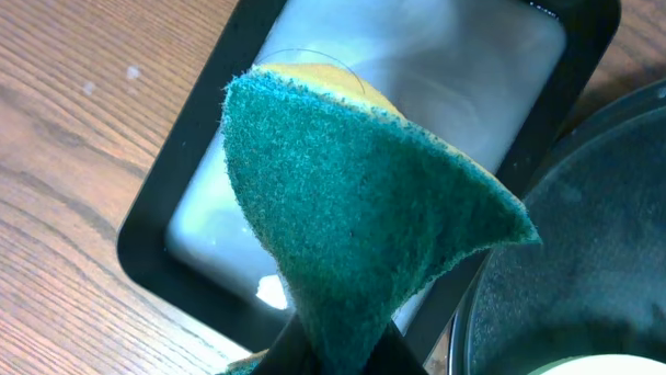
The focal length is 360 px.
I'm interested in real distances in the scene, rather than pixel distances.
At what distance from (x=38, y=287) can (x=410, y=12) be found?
0.32 metres

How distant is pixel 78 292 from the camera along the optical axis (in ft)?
0.83

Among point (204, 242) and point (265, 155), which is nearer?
point (265, 155)

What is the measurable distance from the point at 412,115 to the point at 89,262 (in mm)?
245

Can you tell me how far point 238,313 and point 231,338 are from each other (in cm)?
1.9

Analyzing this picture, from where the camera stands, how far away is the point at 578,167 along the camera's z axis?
21.8cm

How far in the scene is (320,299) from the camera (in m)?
0.07

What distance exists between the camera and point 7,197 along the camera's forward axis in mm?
258

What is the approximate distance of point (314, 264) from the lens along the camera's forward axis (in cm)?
6.8

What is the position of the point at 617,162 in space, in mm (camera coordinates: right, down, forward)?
(177, -15, 215)

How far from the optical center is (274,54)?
234 millimetres

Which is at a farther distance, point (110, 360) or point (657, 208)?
point (110, 360)

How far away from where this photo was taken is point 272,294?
23.8 centimetres

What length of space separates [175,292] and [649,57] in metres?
0.33

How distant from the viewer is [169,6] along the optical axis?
0.24 metres

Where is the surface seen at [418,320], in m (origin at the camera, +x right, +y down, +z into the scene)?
(0.054, 0.083, 0.221)

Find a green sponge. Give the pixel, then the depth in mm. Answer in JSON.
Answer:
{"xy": [348, 211], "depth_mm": 65}

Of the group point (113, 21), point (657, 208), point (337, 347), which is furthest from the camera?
point (113, 21)
